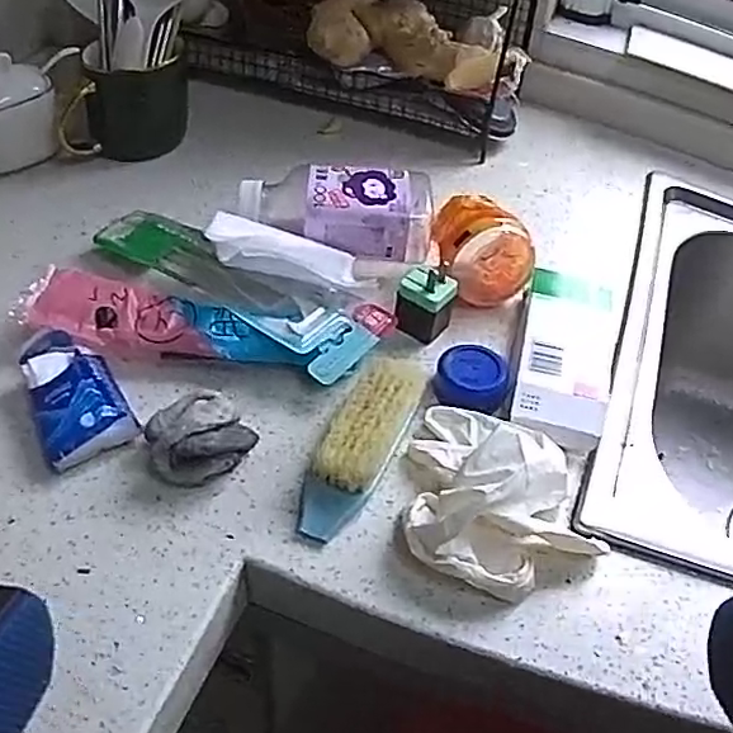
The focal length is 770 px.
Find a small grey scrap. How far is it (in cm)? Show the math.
Location: (197, 436)
Opposite edges: (158, 472), (234, 407)
Size in pixels = √((234 − 158)² + (472 − 407)²) = 100 px
Real size ≈ 5.1 cm
Distance = focal length × real size / size in pixels = 770 × 5.1 / 100 = 39.3 cm
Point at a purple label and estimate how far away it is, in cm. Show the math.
Location: (359, 208)
Opposite edges: (306, 207), (411, 217)
Size in pixels = √((411 − 306)² + (217 − 207)²) = 105 px
Real size ≈ 6.8 cm
Distance = focal length × real size / size in pixels = 770 × 6.8 / 105 = 49.9 cm
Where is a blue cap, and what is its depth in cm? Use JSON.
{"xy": [472, 374], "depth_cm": 44.3}
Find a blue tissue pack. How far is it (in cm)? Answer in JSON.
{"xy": [84, 414], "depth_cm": 38.9}
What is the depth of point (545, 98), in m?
0.732
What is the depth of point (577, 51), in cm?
69.5
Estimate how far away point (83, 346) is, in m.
0.433
